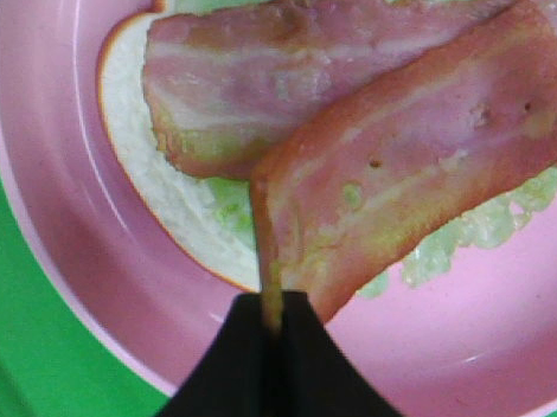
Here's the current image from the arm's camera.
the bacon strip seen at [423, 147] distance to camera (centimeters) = 14
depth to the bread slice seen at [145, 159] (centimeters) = 16
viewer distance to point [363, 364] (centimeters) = 19
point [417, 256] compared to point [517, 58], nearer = point [517, 58]
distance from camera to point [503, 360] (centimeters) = 19
